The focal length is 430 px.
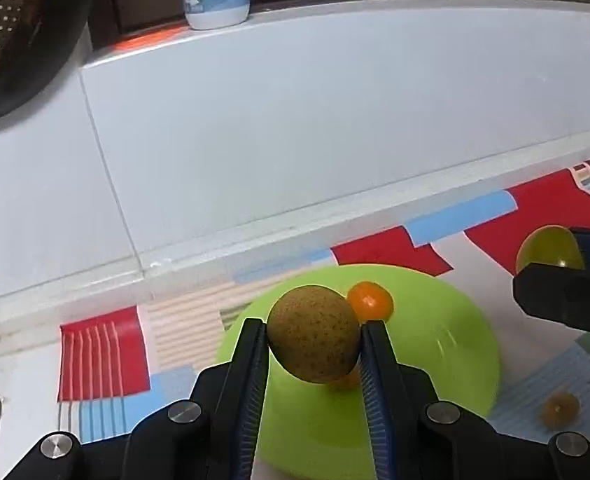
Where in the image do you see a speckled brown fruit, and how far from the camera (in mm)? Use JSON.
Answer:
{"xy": [313, 334], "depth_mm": 109}

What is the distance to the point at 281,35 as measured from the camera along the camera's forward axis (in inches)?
13.34

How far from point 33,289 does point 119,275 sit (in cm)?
9.5

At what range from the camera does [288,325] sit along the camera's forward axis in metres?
0.112

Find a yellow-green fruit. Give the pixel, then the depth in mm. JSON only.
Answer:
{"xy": [547, 247], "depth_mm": 132}

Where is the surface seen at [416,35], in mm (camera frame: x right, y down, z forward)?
(117, -200, 375)

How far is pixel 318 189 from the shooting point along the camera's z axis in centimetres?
42.8

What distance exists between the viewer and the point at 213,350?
14.43 inches

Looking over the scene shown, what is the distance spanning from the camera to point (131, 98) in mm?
325

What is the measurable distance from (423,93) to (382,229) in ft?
0.495

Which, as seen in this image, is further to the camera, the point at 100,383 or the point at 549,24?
the point at 549,24

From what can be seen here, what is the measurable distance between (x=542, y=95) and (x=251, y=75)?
0.375m

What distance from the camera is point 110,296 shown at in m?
0.391

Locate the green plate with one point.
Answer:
(430, 364)

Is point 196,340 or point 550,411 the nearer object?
point 550,411

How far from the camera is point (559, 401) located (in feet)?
0.784

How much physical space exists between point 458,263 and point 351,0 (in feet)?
0.968

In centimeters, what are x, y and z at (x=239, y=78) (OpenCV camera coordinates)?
(-4.8, -13.7, 34.7)

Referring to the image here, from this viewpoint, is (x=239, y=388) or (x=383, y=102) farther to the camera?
(x=383, y=102)

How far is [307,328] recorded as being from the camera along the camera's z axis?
110 millimetres
